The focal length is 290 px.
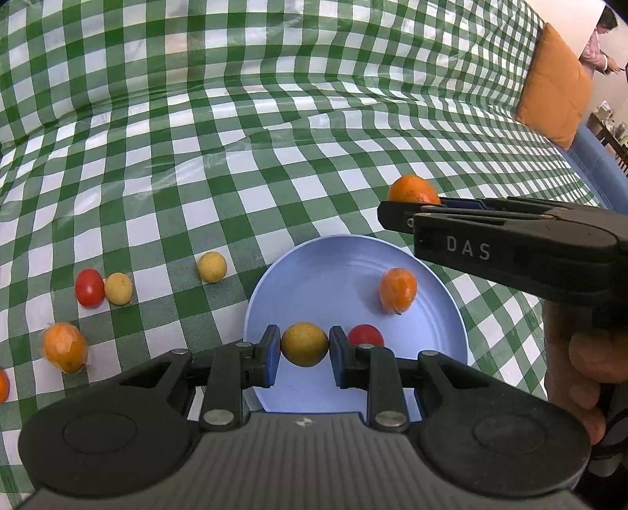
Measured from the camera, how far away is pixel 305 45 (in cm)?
39.8

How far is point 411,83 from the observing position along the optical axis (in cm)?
52.9

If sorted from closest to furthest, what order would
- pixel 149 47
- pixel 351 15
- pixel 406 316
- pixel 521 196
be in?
pixel 406 316
pixel 149 47
pixel 351 15
pixel 521 196

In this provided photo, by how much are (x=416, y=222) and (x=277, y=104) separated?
361 millimetres

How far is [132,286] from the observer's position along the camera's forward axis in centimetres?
22.0

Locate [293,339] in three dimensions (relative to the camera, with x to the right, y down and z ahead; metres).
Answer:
(-0.007, 0.037, 0.136)

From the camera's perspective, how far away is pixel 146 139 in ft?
1.027

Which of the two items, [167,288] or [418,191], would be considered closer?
[418,191]

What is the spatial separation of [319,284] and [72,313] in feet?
0.765

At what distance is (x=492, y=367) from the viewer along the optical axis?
25.6cm

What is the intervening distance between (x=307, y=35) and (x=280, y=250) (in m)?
0.383

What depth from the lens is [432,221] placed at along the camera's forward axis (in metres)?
0.109

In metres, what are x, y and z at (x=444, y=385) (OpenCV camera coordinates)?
(0.039, 0.035, 0.070)

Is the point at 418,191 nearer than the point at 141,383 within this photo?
No

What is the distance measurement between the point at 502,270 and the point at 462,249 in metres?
0.018

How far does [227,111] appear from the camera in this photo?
36.1 cm

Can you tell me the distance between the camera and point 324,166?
34.7 cm

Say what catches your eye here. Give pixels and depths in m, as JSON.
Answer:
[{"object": "blue plate", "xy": [333, 255], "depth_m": 0.271}, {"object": "yellow fruit", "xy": [305, 344], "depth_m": 0.134}]
